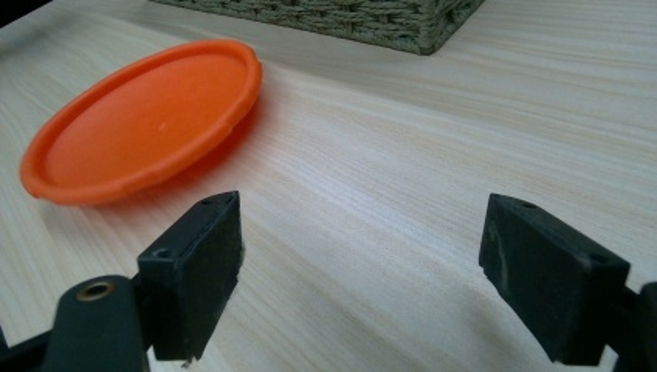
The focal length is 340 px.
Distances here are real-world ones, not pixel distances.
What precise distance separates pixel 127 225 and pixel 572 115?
0.724 ft

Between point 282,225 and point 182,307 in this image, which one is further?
point 282,225

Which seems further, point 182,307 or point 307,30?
point 307,30

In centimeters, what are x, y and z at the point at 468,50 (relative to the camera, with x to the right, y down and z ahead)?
(8.2, -7.9, 19.4)

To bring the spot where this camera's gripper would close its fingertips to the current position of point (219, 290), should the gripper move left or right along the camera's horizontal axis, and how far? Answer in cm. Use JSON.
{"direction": "left", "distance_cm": 3.4}

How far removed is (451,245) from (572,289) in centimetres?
6.2

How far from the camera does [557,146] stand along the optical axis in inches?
5.52

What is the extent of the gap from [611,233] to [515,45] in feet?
0.391

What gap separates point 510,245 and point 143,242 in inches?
6.27

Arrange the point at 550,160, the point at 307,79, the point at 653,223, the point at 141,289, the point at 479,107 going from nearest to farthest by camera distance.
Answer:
the point at 141,289 → the point at 653,223 → the point at 550,160 → the point at 479,107 → the point at 307,79

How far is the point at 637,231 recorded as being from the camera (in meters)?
0.112

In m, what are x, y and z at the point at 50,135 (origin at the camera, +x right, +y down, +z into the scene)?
(-0.181, -0.033, 0.218)

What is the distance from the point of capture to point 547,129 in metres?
0.147

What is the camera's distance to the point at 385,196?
14.6cm

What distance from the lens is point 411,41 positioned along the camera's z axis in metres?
0.199

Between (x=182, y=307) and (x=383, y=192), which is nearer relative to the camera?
(x=182, y=307)

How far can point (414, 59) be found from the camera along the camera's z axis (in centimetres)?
20.2

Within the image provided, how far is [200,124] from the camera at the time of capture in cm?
20.6

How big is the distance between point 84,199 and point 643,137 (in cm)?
24.8

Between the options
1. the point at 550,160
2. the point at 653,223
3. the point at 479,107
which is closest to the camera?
the point at 653,223

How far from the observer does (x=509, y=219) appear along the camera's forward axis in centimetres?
8.2

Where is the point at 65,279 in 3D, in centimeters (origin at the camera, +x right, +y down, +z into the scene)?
(-12.7, 4.6, 16.2)

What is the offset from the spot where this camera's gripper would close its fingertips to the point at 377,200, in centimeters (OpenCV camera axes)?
(1.2, 0.0, 3.4)

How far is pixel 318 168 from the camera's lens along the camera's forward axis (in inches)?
6.54

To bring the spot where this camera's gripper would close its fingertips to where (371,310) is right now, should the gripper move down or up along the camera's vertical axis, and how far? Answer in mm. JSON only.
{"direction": "down", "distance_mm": 37}

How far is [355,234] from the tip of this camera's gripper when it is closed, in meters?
0.029

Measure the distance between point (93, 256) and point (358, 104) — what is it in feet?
0.519
